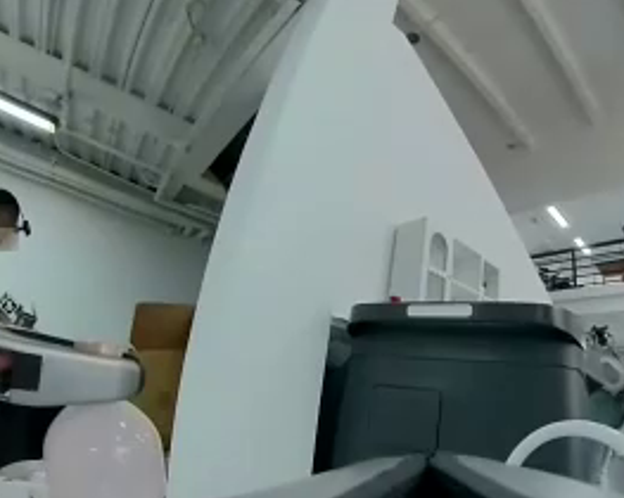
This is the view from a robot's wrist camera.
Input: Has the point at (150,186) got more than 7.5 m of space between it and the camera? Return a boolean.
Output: false
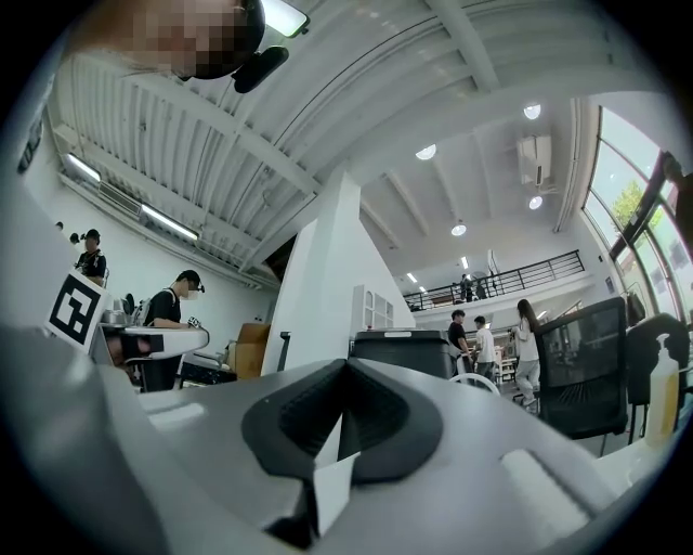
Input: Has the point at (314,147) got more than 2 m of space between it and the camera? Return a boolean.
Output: false
